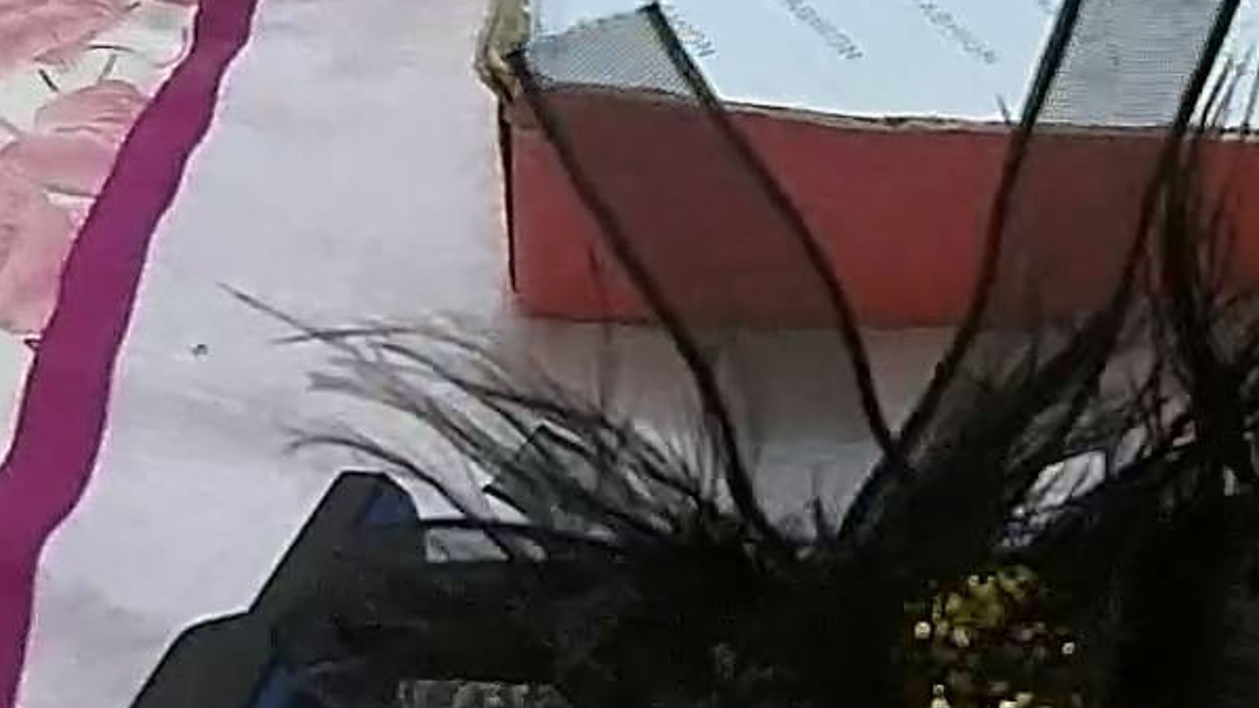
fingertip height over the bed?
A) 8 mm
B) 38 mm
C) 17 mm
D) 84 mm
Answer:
B
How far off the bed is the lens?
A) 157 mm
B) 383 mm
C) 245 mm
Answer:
A
